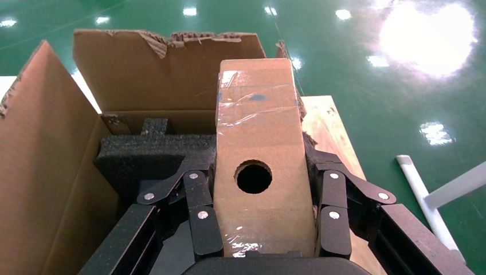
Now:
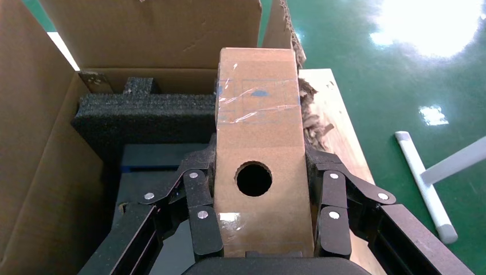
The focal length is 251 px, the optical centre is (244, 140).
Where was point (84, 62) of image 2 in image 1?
[106, 106]
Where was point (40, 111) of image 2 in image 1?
[70, 155]
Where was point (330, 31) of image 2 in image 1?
[329, 59]
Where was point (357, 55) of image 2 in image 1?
[356, 81]
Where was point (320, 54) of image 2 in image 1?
[320, 81]
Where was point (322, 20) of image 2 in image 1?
[321, 48]
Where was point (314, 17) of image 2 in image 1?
[313, 46]
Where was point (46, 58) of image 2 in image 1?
[76, 107]
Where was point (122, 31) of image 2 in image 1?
[142, 80]
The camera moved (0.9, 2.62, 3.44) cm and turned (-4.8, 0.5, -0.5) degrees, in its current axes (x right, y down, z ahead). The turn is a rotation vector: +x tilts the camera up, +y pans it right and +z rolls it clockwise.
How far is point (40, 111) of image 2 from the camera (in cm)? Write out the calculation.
Match in image 1: (70, 155)
Lens distortion: small
Corrected for the turn = (70, 155) rotated by (4.8, -0.5, 0.5) degrees = (67, 132)
Parallax in x = 67 - 40 = 27 px
Pixels from centre = 67 - 244 = -177 px
Depth = (focal length * move right - pixels from centre * move ahead) / parallax = (251 * 0.9 - (-177) * 3.44) / 27 = (225.9 - (-608.88)) / 27 = 834.78 / 27 = 30.9 cm
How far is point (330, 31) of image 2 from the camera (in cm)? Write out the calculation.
Match in image 1: (329, 59)
Lens distortion: small
Corrected for the turn = (329, 59) rotated by (4.8, -0.5, 0.5) degrees = (330, 36)
Parallax in y = 36 - 31 = 5 px, too small to triangulate
Depth: about 189.5 cm
